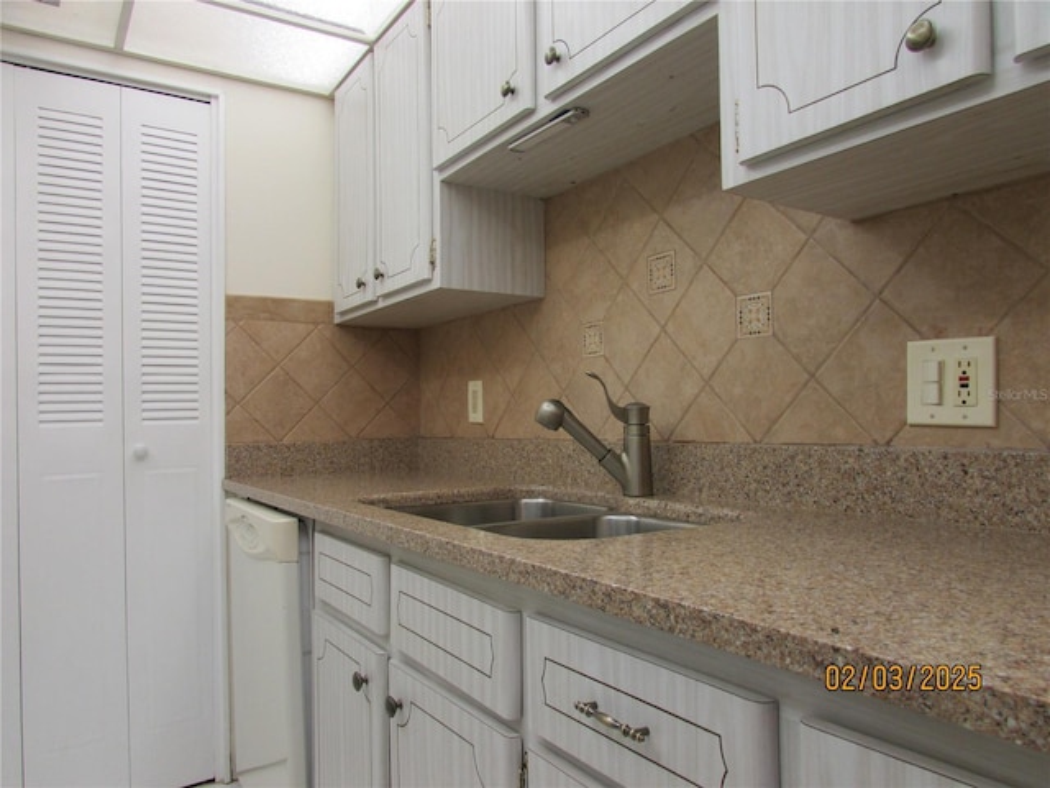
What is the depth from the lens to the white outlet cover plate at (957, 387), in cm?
108.1
